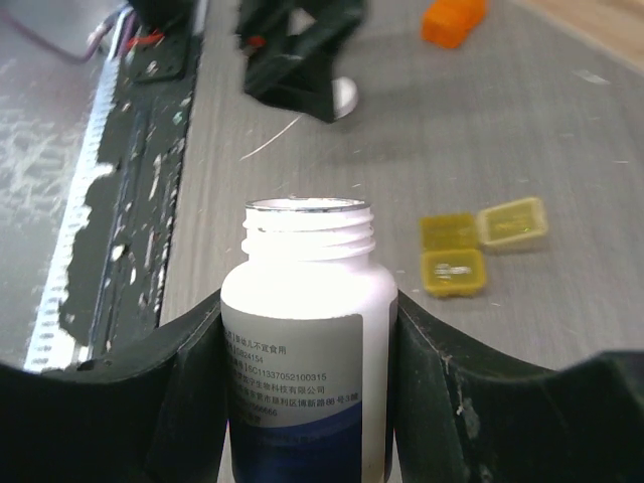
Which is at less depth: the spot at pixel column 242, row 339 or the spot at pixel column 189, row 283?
The spot at pixel column 242, row 339.
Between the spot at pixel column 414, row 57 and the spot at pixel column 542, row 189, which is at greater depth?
The spot at pixel column 414, row 57.
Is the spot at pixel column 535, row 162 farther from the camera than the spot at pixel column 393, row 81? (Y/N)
N.
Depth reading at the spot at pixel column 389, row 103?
360 millimeters.
